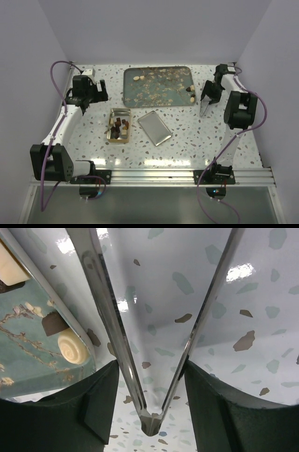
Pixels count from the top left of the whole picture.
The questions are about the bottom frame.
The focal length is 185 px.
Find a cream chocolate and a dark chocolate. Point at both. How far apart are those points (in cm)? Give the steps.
Cream chocolate: at (72, 346), depth ≈ 16.0 cm
Dark chocolate: at (52, 323), depth ≈ 14.0 cm
Offset across the image ≈ 1.9 cm
Depth offset = 16.0 - 14.0 = 2.0 cm
Distance = sqrt(offset across the image^2 + depth offset^2) = sqrt(1.9^2 + 2.0^2) = 2.8 cm
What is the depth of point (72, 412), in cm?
6.4
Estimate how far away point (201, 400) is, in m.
0.098
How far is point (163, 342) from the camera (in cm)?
16.1
